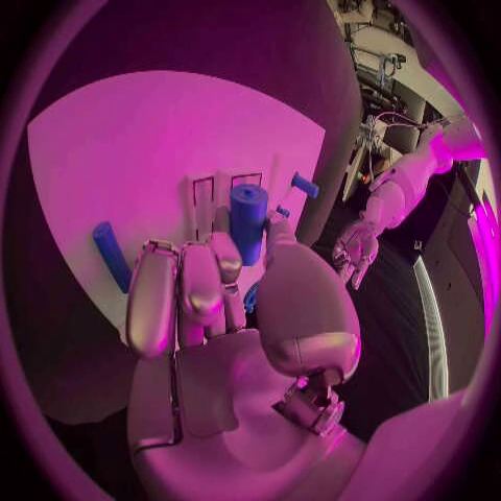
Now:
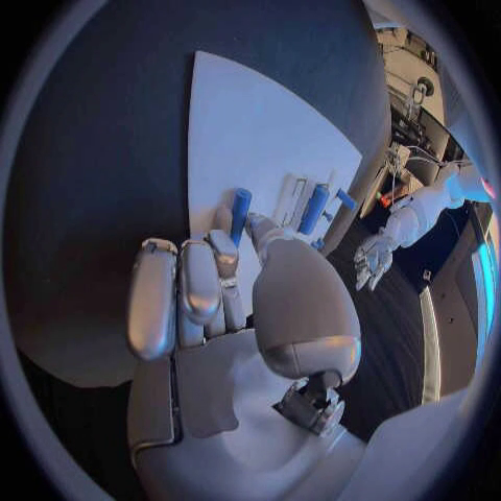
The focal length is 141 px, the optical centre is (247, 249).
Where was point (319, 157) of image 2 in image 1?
[241, 140]
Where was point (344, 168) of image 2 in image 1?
[298, 148]
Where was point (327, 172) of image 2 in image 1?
[268, 157]
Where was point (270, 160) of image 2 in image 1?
[143, 174]
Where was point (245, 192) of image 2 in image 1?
[113, 231]
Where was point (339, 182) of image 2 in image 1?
[294, 166]
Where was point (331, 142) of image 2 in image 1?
[259, 116]
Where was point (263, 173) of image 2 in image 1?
[139, 195]
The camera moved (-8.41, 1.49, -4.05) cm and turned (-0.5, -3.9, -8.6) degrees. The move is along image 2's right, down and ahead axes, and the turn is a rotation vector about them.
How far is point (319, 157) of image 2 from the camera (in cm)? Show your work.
Match in image 1: (241, 140)
Lens distortion: too large to triangulate
Estimated depth ≈ 16.4 cm
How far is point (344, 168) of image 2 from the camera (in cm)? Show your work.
Match in image 1: (298, 148)
Lens distortion: too large to triangulate
Estimated depth ≈ 23.0 cm
